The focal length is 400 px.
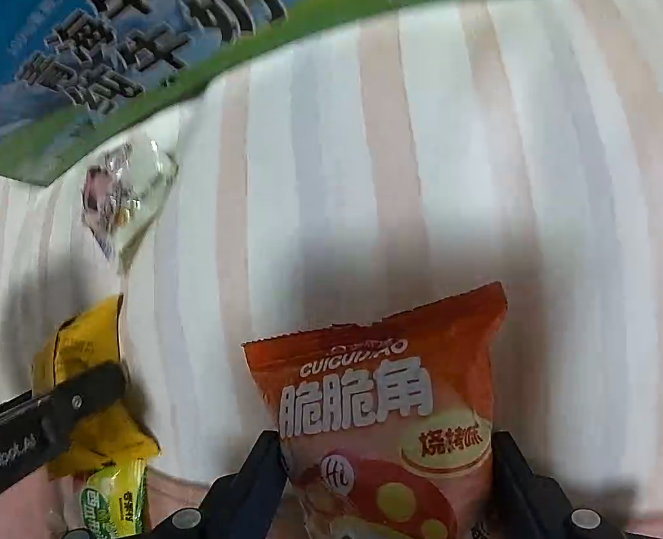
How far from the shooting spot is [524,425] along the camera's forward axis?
0.099 meters

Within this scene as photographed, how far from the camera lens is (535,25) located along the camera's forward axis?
105mm

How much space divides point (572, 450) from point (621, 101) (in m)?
0.107

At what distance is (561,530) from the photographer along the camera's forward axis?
0.053 metres

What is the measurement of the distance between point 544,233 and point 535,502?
72 mm

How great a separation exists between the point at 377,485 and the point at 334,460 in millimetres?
12

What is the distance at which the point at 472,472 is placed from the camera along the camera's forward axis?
0.077 m

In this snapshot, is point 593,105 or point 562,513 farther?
point 593,105

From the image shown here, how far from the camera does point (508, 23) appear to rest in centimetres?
10.9

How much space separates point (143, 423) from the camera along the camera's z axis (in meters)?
0.179

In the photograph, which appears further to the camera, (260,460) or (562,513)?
(260,460)

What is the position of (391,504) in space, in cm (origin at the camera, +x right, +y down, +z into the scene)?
(1.3, 5.3, 7.9)

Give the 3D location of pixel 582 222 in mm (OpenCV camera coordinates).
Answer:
(69, -16, 95)

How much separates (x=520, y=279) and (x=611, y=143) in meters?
0.051

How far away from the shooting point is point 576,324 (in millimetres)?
94

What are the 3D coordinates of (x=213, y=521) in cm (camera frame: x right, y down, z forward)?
(-2.6, 4.9, 6.6)

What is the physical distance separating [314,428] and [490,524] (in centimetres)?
5.0

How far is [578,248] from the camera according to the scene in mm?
96

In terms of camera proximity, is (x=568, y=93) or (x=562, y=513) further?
(x=568, y=93)

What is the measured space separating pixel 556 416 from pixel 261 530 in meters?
0.086

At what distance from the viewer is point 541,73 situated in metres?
0.103
